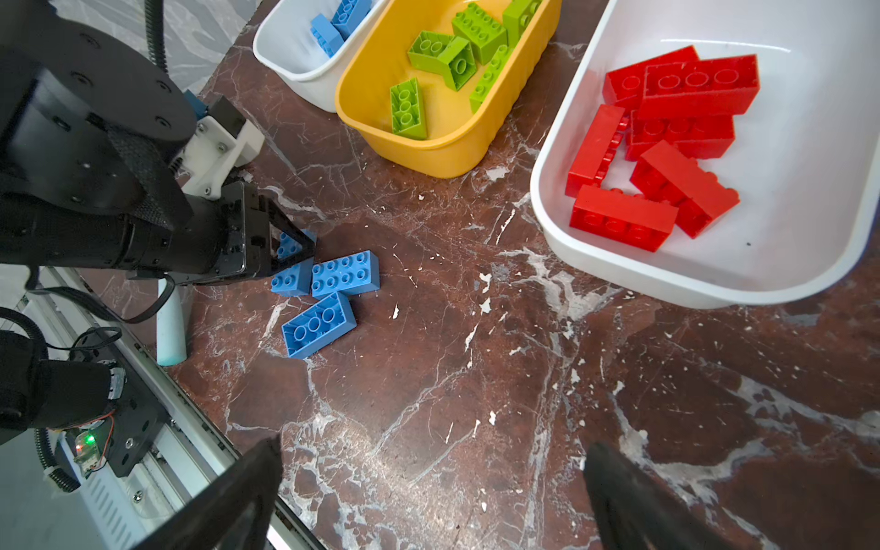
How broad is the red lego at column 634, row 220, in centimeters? 3.3
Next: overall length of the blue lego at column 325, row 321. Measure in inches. 2.8
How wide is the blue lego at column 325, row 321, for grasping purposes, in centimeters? 3.9
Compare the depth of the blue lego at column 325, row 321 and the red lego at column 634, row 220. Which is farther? blue lego
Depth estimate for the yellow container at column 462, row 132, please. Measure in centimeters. 24.4
